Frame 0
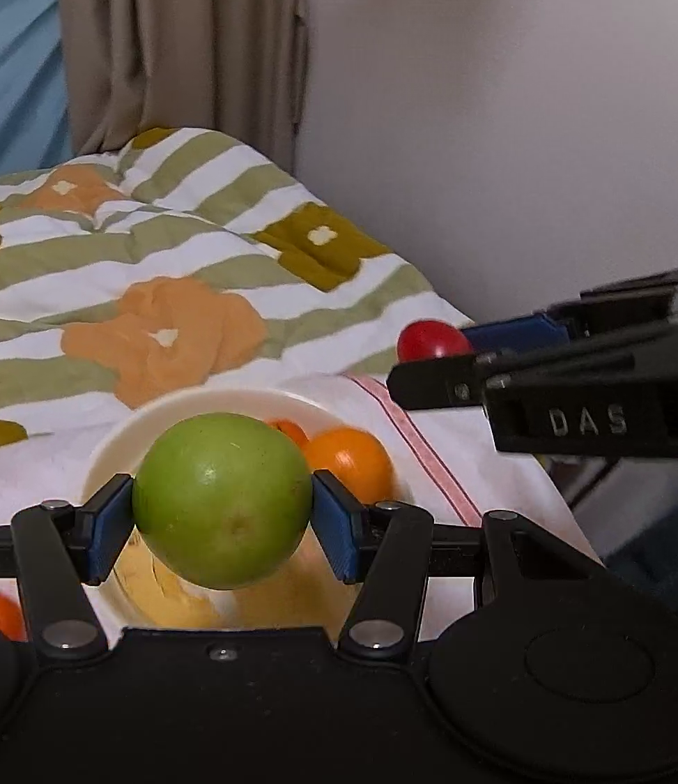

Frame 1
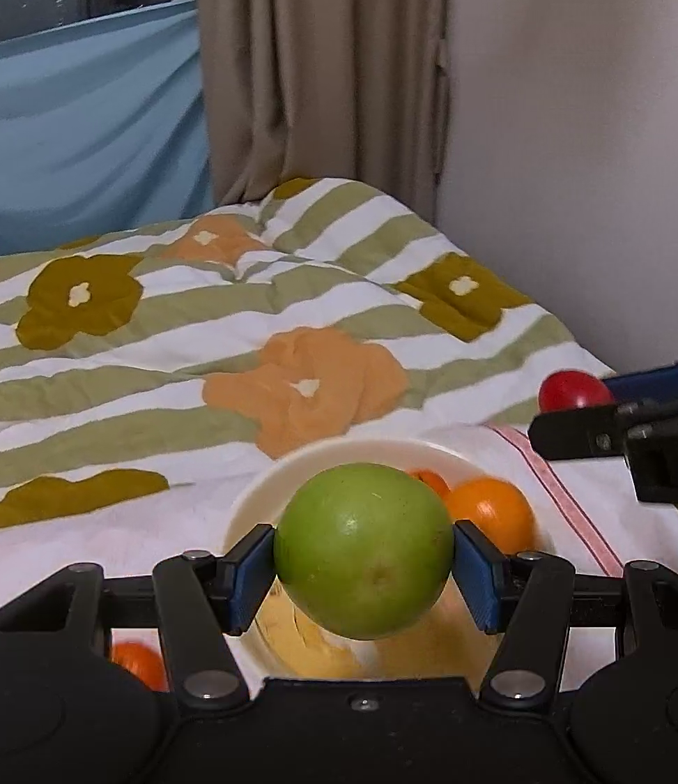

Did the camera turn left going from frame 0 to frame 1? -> Yes.
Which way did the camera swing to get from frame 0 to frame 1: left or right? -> Left.
